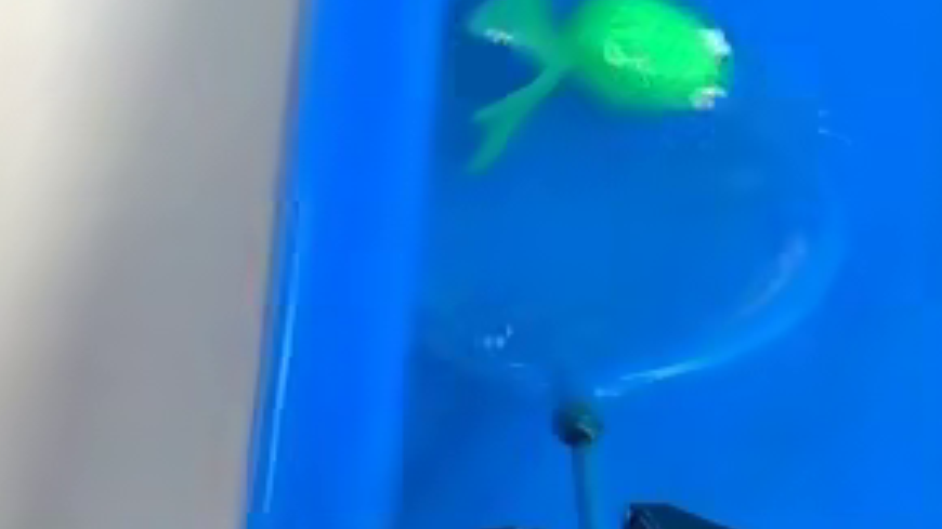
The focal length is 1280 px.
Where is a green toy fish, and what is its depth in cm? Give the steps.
Position in the image: (631, 47)
Edge pixels: (501, 43), (725, 43)
Span in pixels = 725 - 501 = 224 px
Real span ≈ 2.9 cm
Depth = focal length · real span / span in pixels = 1280 · 2.9 / 224 = 16.6 cm
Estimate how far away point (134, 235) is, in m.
0.152
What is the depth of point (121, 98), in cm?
15.5
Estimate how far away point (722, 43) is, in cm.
16.5
